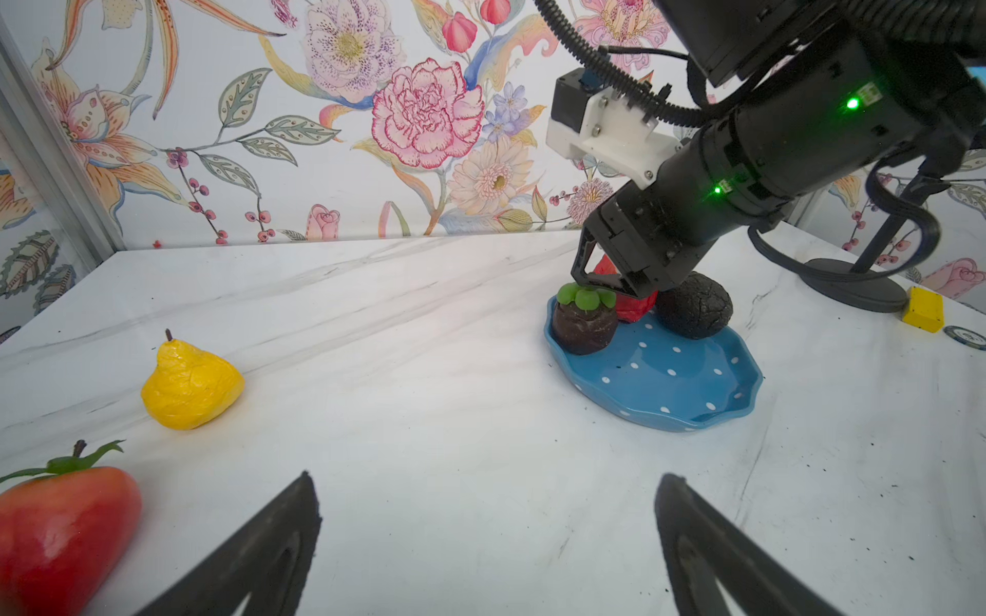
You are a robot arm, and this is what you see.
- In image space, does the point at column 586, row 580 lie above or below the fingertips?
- below
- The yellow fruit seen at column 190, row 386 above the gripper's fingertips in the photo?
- yes
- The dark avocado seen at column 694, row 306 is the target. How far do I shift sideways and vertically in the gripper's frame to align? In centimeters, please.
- right: 19.5 cm and down: 6.5 cm
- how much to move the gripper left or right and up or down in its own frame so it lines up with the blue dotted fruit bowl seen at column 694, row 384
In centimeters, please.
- right: 18.3 cm and down: 11.3 cm
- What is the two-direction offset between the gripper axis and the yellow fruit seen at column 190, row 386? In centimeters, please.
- left: 20.3 cm and down: 6.8 cm
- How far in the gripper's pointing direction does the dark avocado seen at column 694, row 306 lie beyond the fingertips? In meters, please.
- 0.227 m
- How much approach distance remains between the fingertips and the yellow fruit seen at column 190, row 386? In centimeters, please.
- 12.3 cm
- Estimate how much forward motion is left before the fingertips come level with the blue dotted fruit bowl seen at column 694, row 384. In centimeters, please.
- 18.0 cm
